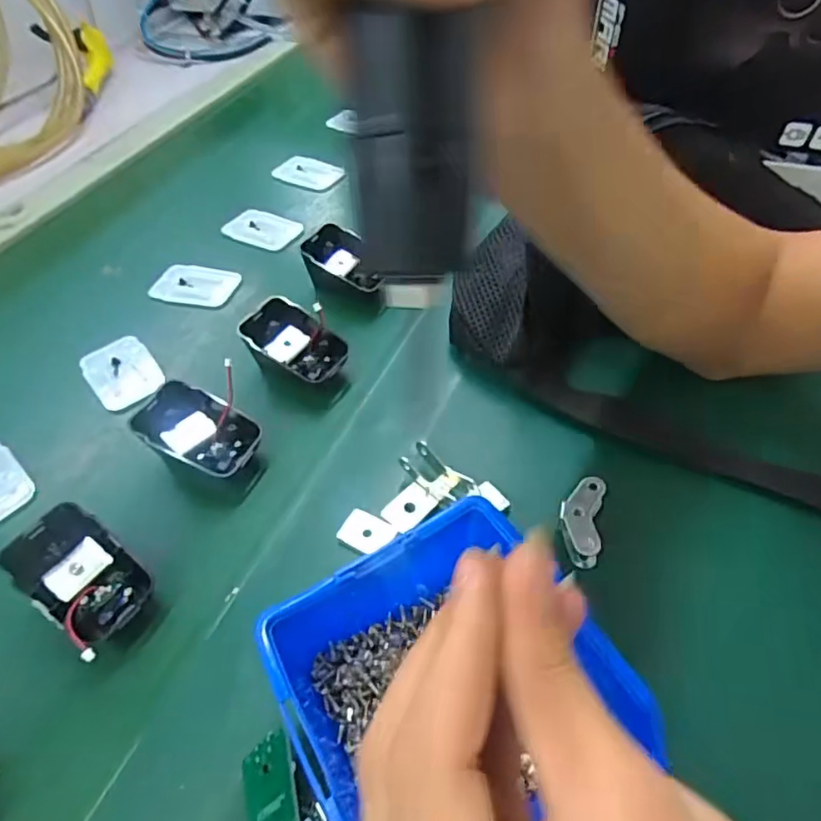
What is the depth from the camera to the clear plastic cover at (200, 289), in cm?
47.8
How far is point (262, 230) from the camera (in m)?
0.519
